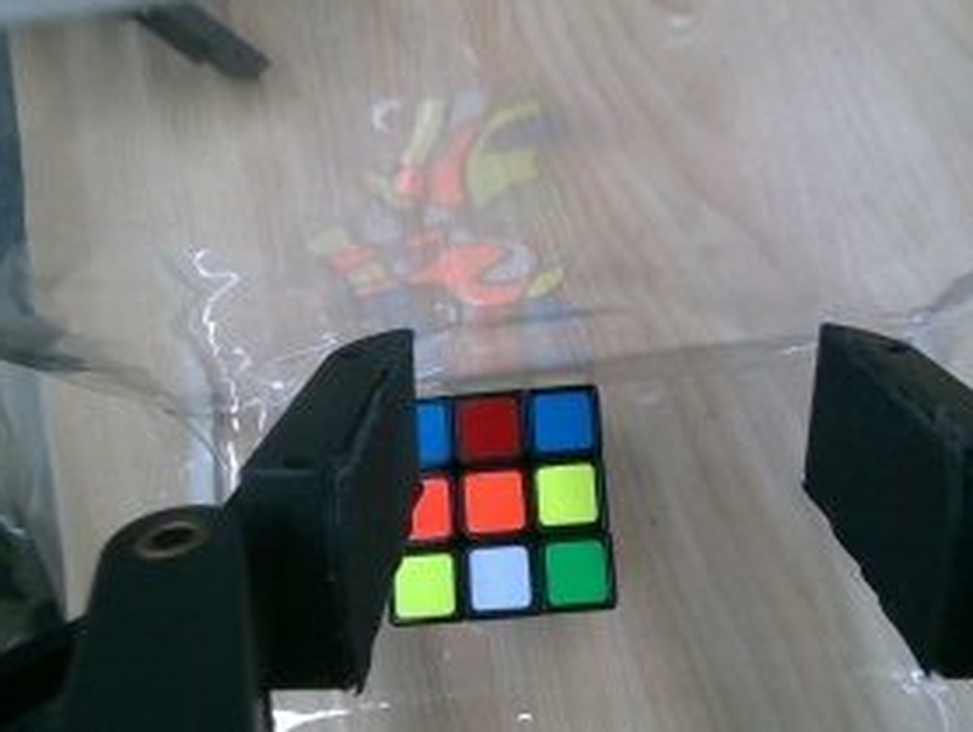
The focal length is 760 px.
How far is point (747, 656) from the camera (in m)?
0.229
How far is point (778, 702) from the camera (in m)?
0.226
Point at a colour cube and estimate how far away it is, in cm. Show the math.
Pixel: (509, 555)
Edge pixels: (486, 393), (503, 613)
Span in the image = √((503 - 486)² + (613 - 393)²) = 221 px
Physical span ≈ 5.3 cm
Distance from the camera = focal length × physical span / span in the image = 760 × 5.3 / 221 = 18.2 cm
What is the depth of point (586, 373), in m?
0.254
